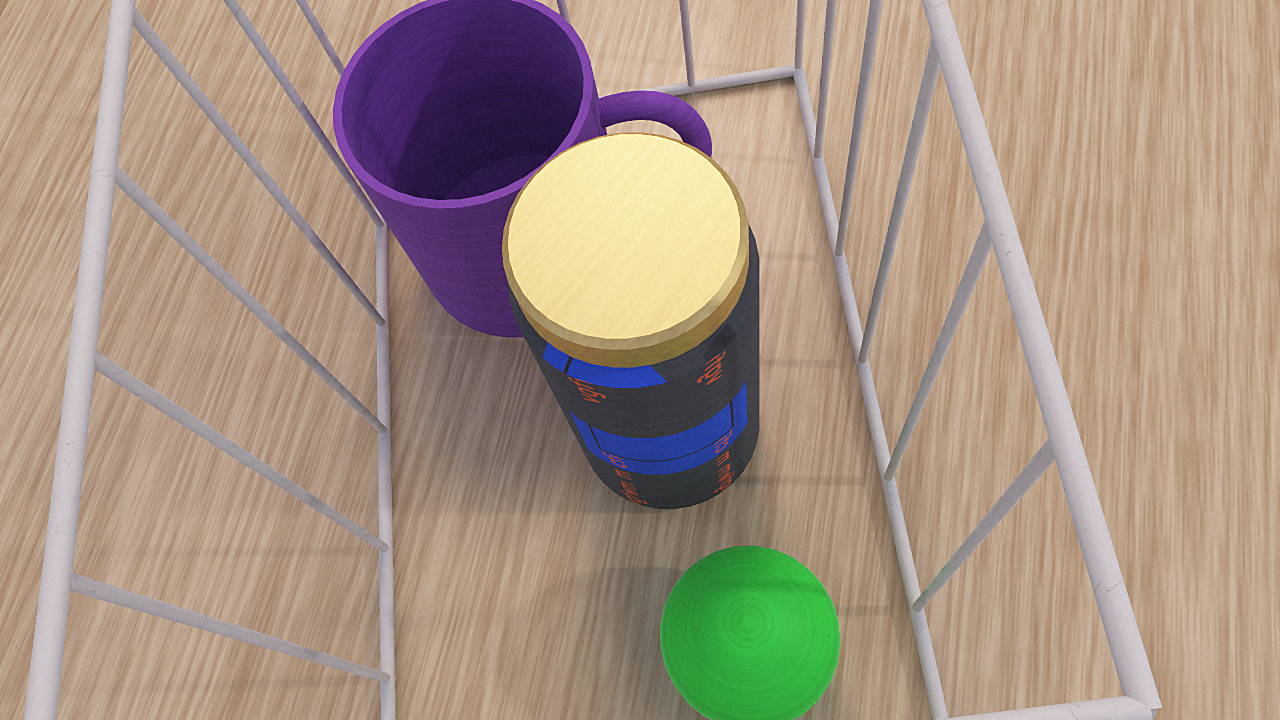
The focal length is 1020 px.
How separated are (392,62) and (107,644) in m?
0.24

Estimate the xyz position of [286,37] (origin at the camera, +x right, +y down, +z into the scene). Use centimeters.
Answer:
(-16.7, -15.2, 48.0)

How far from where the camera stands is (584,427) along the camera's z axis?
0.30m

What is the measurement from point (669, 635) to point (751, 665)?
0.095 ft

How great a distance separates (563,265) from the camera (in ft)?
0.81

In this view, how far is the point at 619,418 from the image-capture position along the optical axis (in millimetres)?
278

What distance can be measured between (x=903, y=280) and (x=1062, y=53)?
128 millimetres

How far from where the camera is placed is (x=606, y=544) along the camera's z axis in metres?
0.37

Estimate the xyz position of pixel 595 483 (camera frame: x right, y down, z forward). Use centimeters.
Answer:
(-1.7, 4.6, 37.8)

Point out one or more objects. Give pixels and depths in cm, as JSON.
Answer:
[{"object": "ball", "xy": [750, 635], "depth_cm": 29.6}]

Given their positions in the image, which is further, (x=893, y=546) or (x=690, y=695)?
(x=893, y=546)

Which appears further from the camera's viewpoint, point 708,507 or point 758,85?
point 758,85

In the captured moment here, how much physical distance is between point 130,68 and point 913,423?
40.1cm

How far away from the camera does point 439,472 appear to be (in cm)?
38.7

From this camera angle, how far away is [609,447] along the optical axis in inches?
12.16

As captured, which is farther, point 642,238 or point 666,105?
point 666,105

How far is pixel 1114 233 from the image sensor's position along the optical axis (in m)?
0.40

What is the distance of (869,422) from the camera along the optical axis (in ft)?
1.22
